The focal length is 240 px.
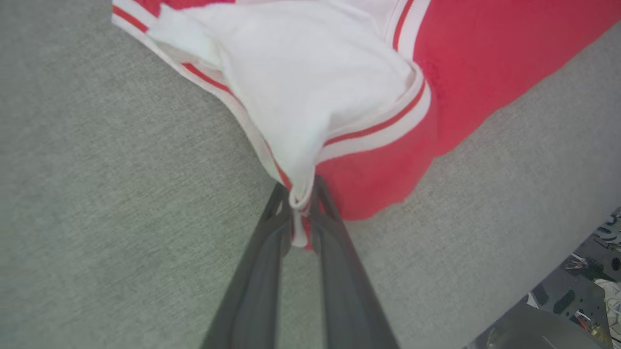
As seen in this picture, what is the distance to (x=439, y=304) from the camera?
0.495 feet

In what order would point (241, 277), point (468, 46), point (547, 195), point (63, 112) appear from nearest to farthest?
point (241, 277) < point (63, 112) < point (468, 46) < point (547, 195)

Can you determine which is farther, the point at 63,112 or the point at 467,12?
the point at 467,12

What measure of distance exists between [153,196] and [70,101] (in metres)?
0.068

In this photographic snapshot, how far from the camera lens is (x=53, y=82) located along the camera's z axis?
11.9 cm

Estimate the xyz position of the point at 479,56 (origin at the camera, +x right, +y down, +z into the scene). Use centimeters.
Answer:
(10.2, -6.7, 14.2)

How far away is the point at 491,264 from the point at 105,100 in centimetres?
25.5

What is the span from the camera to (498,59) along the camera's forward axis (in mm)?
144

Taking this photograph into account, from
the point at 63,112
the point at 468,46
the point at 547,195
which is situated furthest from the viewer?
the point at 547,195

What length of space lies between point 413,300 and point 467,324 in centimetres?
5.3

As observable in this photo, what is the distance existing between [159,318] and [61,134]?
0.358 ft

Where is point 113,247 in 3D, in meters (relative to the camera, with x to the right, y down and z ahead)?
(-0.101, 0.042, 0.117)

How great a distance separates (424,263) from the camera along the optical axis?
146 millimetres

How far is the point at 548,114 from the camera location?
16.0 centimetres

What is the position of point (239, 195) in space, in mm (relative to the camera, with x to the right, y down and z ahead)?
(-38, 15, 126)

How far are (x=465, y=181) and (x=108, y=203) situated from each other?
0.203 m

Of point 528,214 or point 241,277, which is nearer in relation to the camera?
point 241,277

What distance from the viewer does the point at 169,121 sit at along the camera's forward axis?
0.123 m

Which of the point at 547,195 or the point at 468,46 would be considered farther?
the point at 547,195

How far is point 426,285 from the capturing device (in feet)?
0.484

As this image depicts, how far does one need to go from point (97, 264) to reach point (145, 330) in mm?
42

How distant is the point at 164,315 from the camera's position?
119mm

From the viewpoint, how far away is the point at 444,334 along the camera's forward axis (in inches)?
6.08
